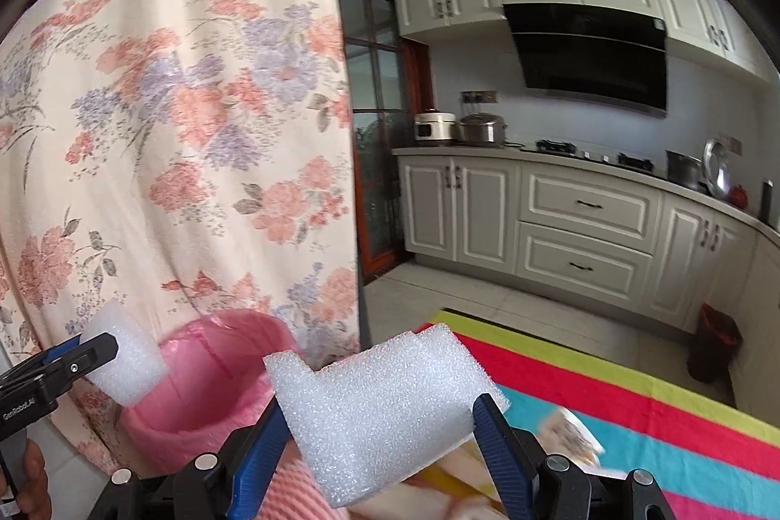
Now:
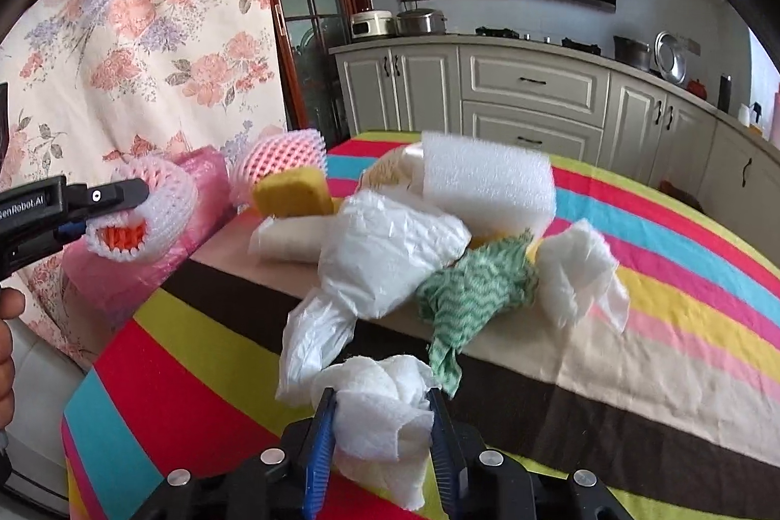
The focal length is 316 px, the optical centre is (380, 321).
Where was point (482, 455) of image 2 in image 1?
on the gripper
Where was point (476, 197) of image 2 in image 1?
out of view
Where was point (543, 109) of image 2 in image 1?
[596, 235]
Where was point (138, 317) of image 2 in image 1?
hidden
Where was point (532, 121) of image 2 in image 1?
[585, 246]
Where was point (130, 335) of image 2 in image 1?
out of view
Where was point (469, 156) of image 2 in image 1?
hidden
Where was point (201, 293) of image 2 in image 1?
out of view
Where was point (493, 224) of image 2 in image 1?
out of view
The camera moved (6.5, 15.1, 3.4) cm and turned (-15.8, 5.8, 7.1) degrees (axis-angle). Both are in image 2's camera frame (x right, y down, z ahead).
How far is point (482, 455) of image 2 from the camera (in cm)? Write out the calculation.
In image 1: it moves with the camera, so can't triangulate
Depth ≈ 7.7 cm
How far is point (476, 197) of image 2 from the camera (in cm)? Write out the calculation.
In image 1: out of view, so can't triangulate
Depth ≈ 16.5 cm
